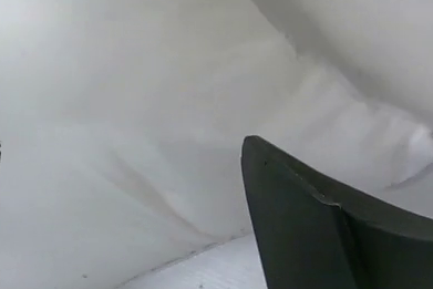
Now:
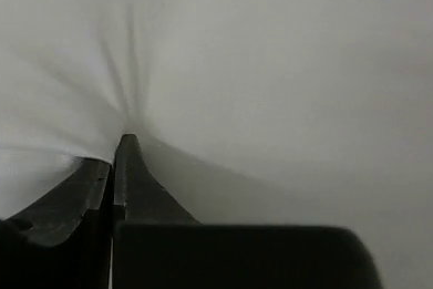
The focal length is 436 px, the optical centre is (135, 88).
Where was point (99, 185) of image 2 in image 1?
on the gripper
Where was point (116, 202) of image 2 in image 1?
on the gripper
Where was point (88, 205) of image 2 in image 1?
on the gripper
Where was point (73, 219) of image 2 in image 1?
on the gripper
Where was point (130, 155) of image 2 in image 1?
on the gripper
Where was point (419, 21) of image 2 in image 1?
out of view
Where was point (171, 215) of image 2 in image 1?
on the gripper
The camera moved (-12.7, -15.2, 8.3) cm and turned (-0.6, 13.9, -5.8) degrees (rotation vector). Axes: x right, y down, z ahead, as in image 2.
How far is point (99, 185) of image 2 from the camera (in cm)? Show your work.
Match in image 1: it moves with the camera, so can't triangulate
Depth by eye ≈ 9.7 cm
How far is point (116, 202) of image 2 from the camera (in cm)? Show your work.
Match in image 1: it moves with the camera, so can't triangulate
Depth by eye ≈ 8.8 cm
